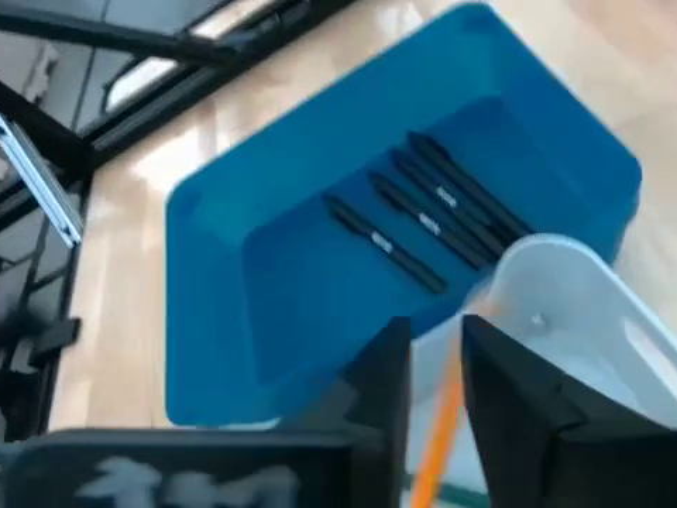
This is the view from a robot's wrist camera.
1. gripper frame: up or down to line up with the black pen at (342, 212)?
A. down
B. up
A
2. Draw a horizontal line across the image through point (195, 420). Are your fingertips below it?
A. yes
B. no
B
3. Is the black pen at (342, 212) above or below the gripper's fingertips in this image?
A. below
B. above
B
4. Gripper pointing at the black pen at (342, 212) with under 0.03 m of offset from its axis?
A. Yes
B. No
B
